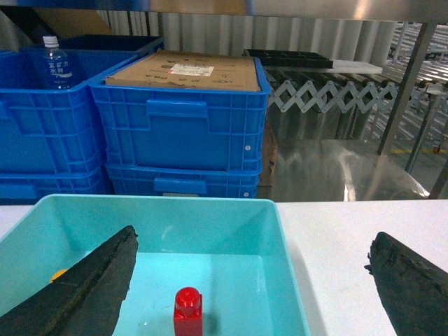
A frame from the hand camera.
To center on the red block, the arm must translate left.
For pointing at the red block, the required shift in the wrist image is down.
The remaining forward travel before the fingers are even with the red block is 10 cm.
